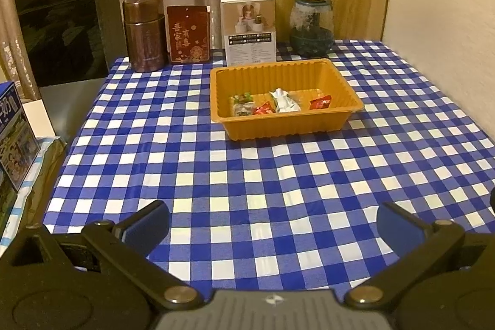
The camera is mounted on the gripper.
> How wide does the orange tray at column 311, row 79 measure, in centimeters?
27.5
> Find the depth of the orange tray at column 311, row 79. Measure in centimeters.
72.5
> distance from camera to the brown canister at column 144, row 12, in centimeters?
71.9
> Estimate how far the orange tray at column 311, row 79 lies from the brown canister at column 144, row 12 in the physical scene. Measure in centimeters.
45.2
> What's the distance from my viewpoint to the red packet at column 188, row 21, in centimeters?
76.6
